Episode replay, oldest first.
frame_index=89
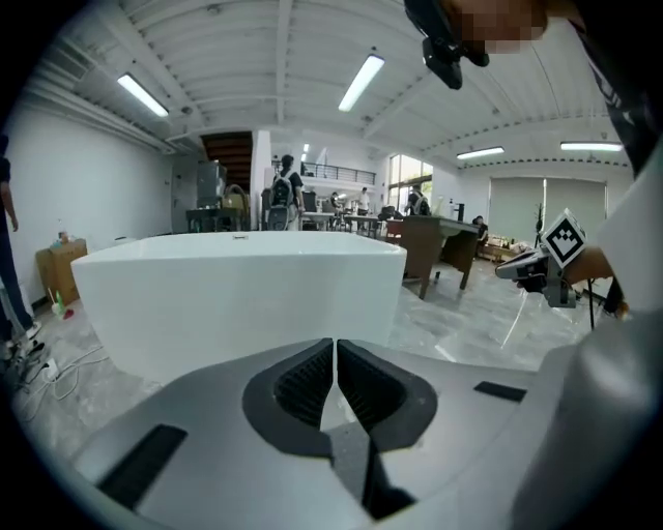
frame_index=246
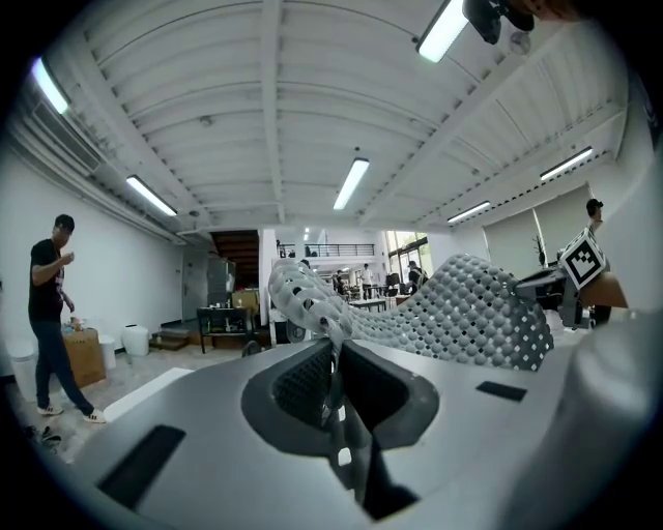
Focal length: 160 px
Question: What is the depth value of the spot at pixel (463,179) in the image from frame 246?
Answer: 2.23 m from the camera.

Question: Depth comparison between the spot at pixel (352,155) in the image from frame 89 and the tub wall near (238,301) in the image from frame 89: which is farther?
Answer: The spot at pixel (352,155) in the image from frame 89, by depth.

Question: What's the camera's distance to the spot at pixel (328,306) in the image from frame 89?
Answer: Close to 0.43 m.

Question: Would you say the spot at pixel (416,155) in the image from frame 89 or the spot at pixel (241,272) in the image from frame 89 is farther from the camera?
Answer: The spot at pixel (416,155) in the image from frame 89 is further.

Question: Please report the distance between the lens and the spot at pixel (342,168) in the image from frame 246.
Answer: It's about 2.13 m away.

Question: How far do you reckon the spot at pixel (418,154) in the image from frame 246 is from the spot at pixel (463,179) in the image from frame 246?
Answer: Roughly 1.36 m in a straight line.

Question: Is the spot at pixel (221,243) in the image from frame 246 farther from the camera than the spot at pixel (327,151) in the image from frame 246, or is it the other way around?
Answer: It's the spot at pixel (221,243) in the image from frame 246.

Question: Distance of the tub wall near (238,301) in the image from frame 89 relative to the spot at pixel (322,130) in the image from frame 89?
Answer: Looks like 3.77 m.

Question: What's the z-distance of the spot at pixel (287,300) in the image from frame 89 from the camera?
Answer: 0.39 m, roughly.

